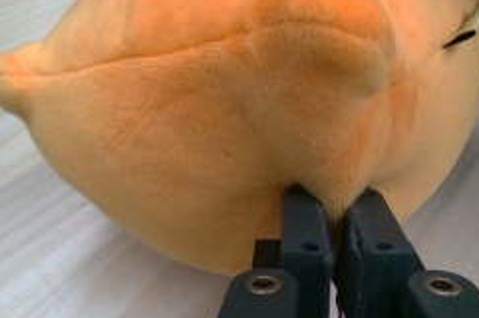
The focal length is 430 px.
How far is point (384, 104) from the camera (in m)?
0.092
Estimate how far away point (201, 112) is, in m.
0.093
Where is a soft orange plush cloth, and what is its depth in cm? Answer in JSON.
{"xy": [231, 78], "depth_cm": 8.8}
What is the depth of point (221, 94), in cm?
9.0
